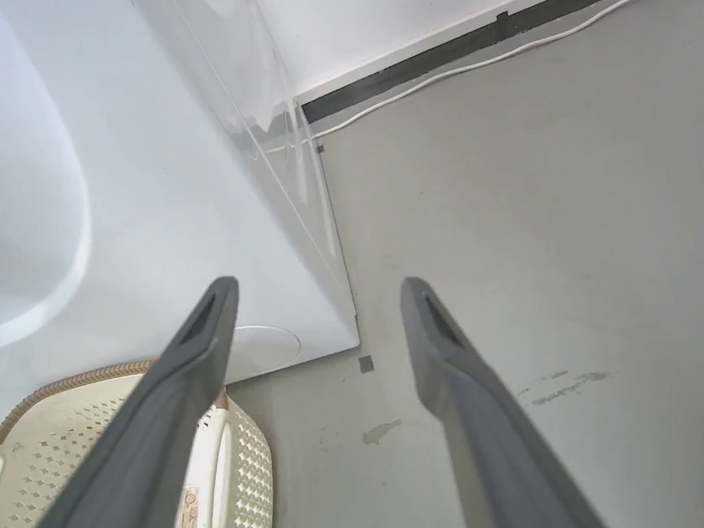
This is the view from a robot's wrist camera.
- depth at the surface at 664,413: 0.394 m.
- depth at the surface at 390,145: 0.728 m.
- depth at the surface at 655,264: 0.477 m.
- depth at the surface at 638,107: 0.609 m.
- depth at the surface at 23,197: 0.266 m.
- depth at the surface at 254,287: 0.358 m.
